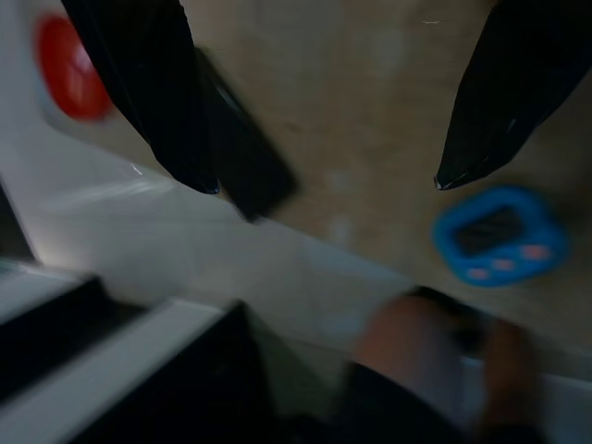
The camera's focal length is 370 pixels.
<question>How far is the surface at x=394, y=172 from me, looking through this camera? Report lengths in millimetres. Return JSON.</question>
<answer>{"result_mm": 255}</answer>
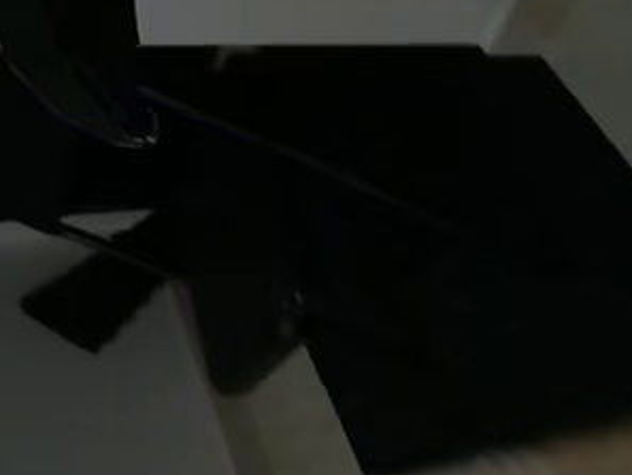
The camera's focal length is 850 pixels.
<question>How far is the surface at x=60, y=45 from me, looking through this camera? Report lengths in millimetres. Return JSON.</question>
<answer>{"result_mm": 81}</answer>
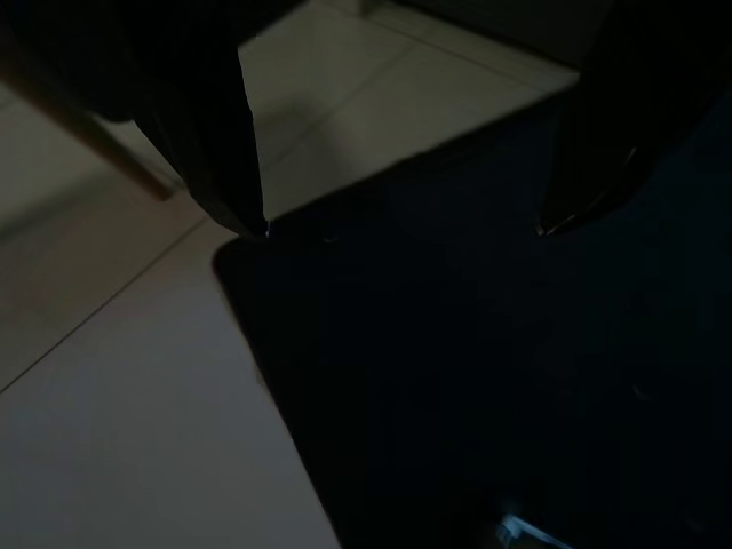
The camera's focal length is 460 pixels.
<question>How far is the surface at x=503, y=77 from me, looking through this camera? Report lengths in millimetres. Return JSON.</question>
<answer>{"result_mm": 849}</answer>
